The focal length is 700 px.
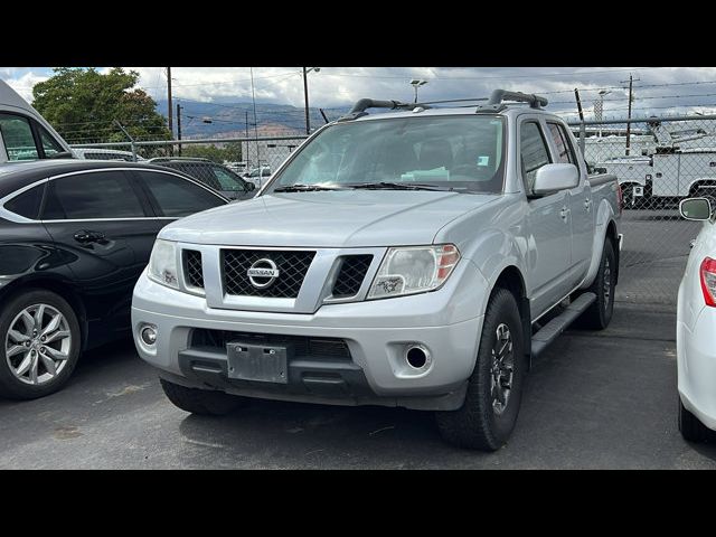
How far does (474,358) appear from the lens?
3.33m

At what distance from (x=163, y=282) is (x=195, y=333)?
409mm

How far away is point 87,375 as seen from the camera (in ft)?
17.7

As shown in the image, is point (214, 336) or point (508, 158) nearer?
point (214, 336)

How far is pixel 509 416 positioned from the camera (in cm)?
384

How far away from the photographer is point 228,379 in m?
3.44

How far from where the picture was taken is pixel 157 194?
610 centimetres

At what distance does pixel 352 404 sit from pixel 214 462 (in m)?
0.88

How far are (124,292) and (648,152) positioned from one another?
741 inches

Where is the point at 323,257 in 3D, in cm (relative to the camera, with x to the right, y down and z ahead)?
(-16, -5, 326)

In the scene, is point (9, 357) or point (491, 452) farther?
point (9, 357)

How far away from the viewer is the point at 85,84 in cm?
4278

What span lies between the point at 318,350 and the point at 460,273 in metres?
0.77

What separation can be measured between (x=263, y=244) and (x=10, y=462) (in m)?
1.91

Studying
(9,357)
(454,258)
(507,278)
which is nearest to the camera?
(454,258)

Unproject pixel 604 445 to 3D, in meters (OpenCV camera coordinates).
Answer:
(1.33, 0.96, 3.79)

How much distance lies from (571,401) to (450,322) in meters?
1.78

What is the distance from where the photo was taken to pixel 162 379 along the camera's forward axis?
4.06m

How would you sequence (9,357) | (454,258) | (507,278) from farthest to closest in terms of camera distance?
(9,357)
(507,278)
(454,258)

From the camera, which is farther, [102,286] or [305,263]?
[102,286]

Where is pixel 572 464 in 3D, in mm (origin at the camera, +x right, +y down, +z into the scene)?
(1086, 996, 3551)

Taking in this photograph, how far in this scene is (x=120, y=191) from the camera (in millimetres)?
5777

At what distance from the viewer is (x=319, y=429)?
4141 mm
